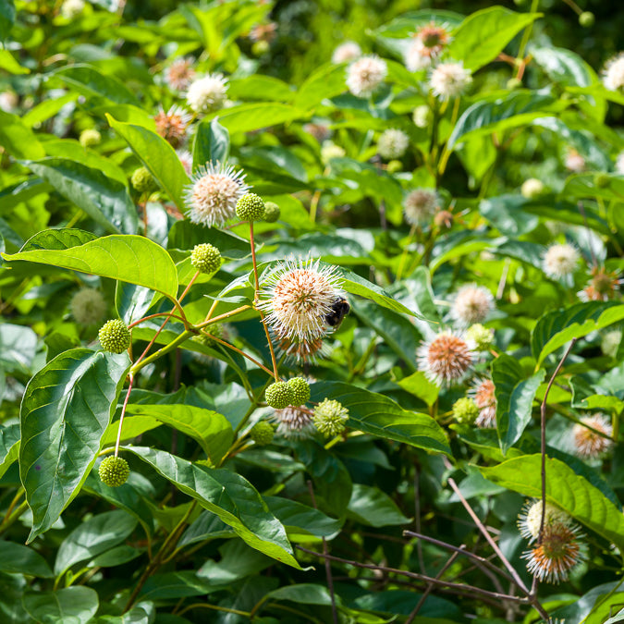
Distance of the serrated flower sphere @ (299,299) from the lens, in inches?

17.1

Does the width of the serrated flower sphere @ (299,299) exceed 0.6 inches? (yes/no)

yes

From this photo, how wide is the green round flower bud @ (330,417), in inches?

0.6

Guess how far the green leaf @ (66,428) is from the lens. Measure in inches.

15.9

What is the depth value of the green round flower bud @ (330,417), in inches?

17.9

